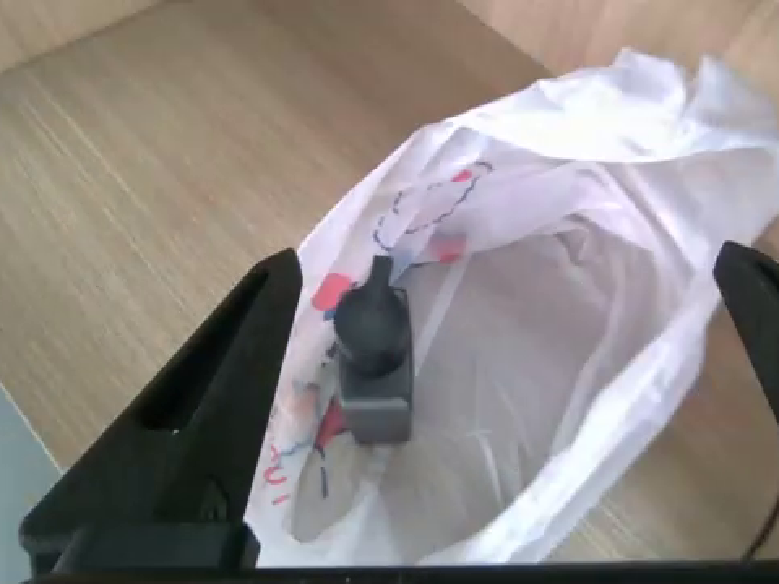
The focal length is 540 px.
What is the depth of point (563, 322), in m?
0.372
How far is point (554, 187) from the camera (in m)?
0.364
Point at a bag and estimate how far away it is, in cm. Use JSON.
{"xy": [554, 208], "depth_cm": 38.1}
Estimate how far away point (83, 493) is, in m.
0.067
